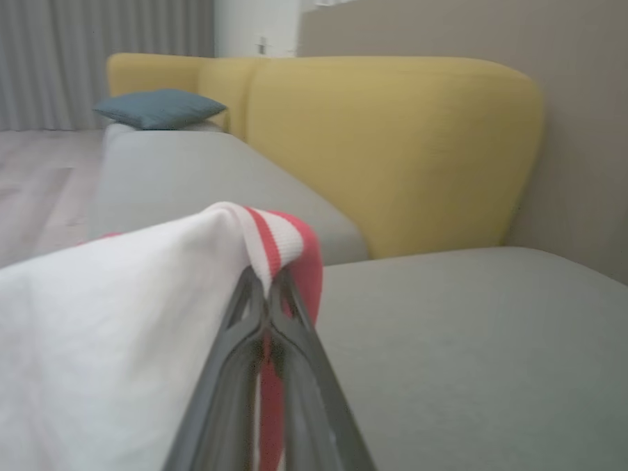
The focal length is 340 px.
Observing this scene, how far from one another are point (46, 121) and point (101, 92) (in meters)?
0.578

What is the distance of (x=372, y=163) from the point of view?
2.566 feet

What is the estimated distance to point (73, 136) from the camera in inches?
105.99

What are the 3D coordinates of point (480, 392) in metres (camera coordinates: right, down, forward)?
(0.150, 0.143, 0.323)

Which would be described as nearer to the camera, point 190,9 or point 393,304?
point 393,304

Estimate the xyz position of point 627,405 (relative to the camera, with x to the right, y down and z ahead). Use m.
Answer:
(0.297, 0.161, 0.343)

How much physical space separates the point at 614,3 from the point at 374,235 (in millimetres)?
598

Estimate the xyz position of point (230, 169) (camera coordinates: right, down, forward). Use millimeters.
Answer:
(-243, -194, 974)

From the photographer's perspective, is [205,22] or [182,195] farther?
[205,22]

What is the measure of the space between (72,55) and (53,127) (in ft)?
2.238

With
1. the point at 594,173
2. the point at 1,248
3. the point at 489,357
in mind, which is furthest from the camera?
the point at 1,248

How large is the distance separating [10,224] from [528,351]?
170.1cm

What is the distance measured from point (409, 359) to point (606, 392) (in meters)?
0.194

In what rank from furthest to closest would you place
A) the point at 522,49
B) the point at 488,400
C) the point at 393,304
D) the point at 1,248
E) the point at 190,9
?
the point at 190,9, the point at 1,248, the point at 522,49, the point at 393,304, the point at 488,400

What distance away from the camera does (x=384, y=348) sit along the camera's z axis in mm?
355

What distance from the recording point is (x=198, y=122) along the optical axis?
163.4cm

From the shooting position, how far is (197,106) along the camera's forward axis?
1612 millimetres

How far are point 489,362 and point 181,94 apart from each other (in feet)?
5.819

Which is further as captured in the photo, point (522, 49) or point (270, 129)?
point (270, 129)

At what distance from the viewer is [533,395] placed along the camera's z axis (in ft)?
1.090

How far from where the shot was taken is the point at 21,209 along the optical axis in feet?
4.414

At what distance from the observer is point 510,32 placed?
81.9 centimetres

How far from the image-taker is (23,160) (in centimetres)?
197.7
